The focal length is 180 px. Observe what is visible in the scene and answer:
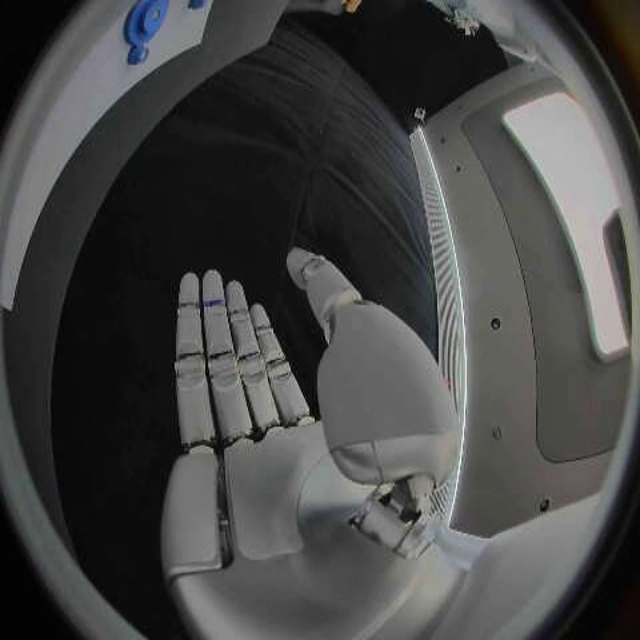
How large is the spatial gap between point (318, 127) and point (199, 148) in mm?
664

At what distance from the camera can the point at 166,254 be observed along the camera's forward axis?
1.297ft

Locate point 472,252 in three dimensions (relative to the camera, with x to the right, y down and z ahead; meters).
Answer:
(1.386, -0.476, 1.188)

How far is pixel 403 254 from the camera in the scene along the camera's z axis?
3.199 ft

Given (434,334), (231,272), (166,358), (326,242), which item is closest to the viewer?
(166,358)

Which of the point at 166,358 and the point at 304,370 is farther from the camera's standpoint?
the point at 304,370

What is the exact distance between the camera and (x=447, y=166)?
4.608 feet

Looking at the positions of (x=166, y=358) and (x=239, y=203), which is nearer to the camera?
(x=166, y=358)

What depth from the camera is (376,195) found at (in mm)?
941

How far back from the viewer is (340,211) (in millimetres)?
767

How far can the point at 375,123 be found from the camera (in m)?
1.19

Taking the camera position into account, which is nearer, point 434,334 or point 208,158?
point 208,158

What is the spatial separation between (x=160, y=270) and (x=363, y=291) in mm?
741

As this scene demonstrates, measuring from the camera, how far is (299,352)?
1.919ft

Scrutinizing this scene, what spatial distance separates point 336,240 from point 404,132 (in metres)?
2.08

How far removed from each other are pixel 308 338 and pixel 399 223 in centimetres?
87.4

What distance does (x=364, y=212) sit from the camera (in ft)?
2.79

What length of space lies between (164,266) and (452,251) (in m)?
1.99

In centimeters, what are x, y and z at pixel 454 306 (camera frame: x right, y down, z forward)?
(114.4, -9.3, 122.9)

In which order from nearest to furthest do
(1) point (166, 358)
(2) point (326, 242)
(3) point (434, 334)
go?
(1) point (166, 358) < (2) point (326, 242) < (3) point (434, 334)

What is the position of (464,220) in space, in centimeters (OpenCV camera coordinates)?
(141.1, -75.3, 125.8)

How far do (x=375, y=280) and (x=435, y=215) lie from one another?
3.772 feet

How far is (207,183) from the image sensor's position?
1.558 ft
